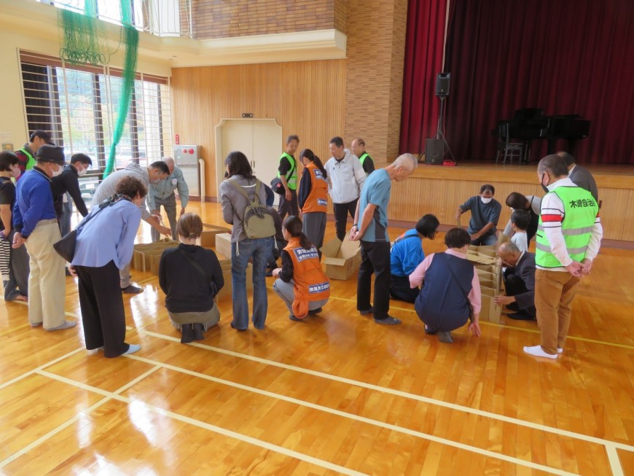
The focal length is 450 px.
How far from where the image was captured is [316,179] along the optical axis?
17.6 feet

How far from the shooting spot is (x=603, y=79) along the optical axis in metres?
10.3

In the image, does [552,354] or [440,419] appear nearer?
[440,419]

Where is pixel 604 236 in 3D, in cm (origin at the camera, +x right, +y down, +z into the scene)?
(482, -2, 761)

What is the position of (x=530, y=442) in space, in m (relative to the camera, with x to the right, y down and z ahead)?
(1.24, 1.19, 2.63)

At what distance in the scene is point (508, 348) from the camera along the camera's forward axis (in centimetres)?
382

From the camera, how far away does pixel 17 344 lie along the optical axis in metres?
3.69

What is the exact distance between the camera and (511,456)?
8.23ft

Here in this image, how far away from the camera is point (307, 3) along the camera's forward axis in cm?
852

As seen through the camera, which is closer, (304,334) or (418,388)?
(418,388)

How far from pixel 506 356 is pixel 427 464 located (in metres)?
1.57

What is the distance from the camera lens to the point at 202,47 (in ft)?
31.4

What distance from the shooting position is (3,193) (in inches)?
154

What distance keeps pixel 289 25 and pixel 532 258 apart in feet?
21.9

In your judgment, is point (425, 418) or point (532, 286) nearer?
point (425, 418)

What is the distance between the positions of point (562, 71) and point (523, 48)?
1.05 m

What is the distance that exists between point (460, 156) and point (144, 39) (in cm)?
743

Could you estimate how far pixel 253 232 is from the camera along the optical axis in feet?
12.0

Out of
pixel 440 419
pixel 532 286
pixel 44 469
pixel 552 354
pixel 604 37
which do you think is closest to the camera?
pixel 44 469

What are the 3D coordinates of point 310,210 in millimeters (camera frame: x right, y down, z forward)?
(-74, -333, 5453)

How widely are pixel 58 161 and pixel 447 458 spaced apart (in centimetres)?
364

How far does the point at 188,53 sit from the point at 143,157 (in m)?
2.85

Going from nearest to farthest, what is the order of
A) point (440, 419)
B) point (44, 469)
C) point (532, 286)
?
point (44, 469) → point (440, 419) → point (532, 286)
